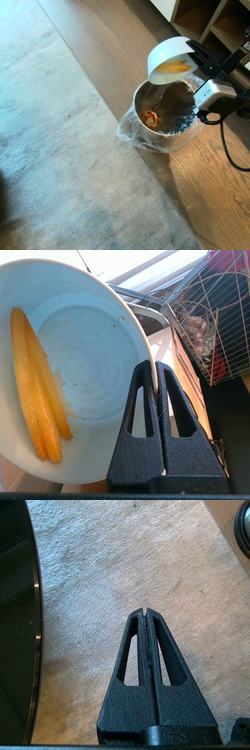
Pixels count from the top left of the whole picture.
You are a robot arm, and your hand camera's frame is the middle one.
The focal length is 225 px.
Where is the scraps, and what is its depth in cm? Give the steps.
Pixel: (37, 388)
Opposite edges: (11, 312), (59, 462)
Apparent size = sqrt((59 - 11)^2 + (462 - 312)^2) = 157 px
Real size ≈ 10.3 cm
Depth = focal length * real size / apparent size = 225 * 10.3 / 157 = 14.8 cm
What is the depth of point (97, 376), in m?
0.170
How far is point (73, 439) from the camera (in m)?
0.164
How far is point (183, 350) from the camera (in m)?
0.920
